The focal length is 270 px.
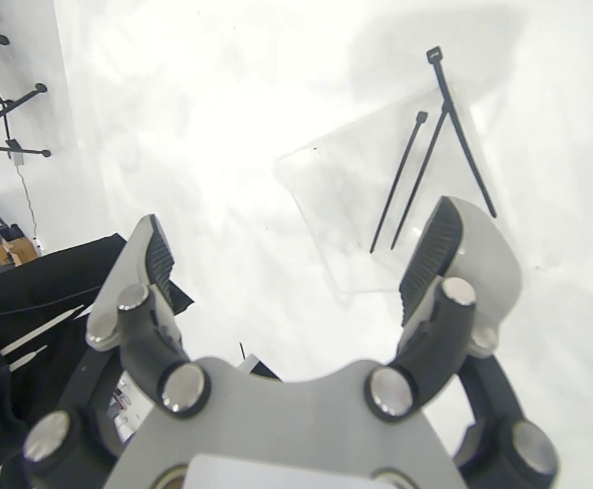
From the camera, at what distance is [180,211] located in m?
0.292

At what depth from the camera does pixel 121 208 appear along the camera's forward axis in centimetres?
35.5

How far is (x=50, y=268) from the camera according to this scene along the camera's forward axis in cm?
66.0

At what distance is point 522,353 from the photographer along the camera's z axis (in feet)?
0.588

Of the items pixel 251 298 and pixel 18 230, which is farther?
pixel 18 230

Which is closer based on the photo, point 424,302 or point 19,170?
point 424,302

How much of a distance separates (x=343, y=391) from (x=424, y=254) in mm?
51

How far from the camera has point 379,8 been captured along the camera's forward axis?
0.383 ft

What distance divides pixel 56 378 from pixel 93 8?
0.753m

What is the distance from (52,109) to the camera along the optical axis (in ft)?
5.843

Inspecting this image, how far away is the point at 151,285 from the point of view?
0.288ft

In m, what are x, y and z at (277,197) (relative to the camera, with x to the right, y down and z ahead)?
(-0.015, -0.039, 0.215)

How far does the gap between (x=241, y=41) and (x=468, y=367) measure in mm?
205

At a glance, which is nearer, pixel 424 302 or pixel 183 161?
pixel 424 302

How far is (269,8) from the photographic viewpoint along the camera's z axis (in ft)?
0.461

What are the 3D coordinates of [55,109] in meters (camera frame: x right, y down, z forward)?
(-1.735, -0.975, 1.758)

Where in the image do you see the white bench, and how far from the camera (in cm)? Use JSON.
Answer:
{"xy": [242, 18], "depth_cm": 15.2}

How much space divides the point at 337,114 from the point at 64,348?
0.837m
